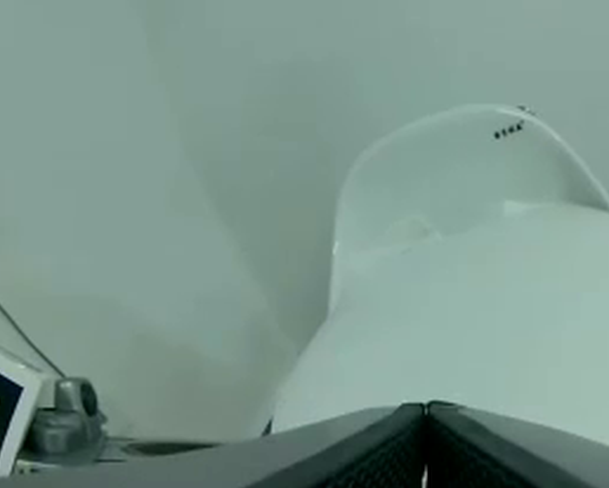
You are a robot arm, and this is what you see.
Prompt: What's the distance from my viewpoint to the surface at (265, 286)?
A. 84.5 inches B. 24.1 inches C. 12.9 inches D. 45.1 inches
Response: D

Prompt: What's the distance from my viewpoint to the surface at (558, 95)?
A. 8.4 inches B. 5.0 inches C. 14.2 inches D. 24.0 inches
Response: D

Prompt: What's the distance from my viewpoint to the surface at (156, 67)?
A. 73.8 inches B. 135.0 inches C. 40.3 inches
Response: C

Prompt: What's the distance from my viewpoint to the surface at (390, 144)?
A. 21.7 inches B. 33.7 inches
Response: A

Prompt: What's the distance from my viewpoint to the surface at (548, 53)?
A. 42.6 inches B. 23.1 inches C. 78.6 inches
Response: B

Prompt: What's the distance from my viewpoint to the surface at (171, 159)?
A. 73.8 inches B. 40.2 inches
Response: B

